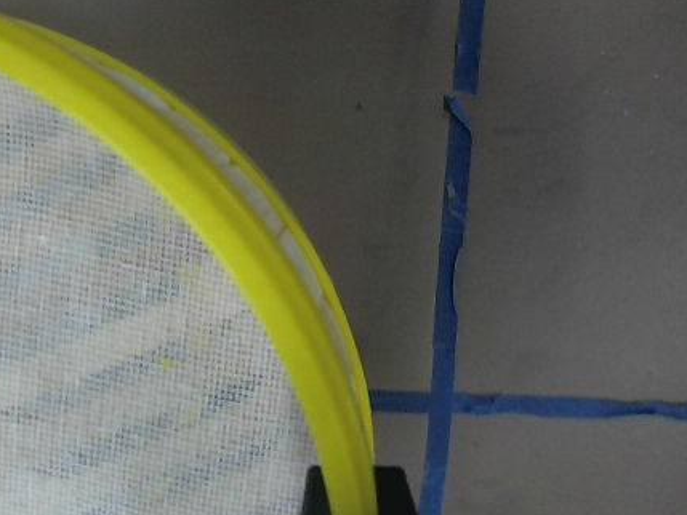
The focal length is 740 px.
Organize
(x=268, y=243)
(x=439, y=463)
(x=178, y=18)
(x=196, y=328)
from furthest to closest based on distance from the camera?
1. (x=439, y=463)
2. (x=178, y=18)
3. (x=196, y=328)
4. (x=268, y=243)

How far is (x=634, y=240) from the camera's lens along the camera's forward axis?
0.325 metres

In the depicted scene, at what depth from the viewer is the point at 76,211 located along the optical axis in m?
0.152

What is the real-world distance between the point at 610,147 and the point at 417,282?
98 millimetres

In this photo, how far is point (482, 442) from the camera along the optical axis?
336 millimetres

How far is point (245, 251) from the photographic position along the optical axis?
0.411 ft

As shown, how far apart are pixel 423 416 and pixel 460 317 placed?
47 millimetres

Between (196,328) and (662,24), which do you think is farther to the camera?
(662,24)

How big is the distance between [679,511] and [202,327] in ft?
0.927

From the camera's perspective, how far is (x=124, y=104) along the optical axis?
12.3cm

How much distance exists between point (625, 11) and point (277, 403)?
238 millimetres

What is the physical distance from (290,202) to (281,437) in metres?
0.166

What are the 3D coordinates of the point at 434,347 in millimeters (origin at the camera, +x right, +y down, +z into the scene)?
(39, 39, 327)

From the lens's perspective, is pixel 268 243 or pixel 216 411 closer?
pixel 268 243

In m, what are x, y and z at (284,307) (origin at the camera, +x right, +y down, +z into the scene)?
(-0.010, 0.009, 0.127)

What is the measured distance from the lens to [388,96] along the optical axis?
30.8 centimetres

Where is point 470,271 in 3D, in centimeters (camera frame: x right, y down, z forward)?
(5.4, 0.6, 32.3)

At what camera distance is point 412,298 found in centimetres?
32.3

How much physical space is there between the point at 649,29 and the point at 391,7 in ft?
0.347

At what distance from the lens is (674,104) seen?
0.317m

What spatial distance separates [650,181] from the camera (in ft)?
1.055

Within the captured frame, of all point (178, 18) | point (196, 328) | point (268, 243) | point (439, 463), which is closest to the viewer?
point (268, 243)

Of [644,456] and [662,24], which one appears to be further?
[644,456]
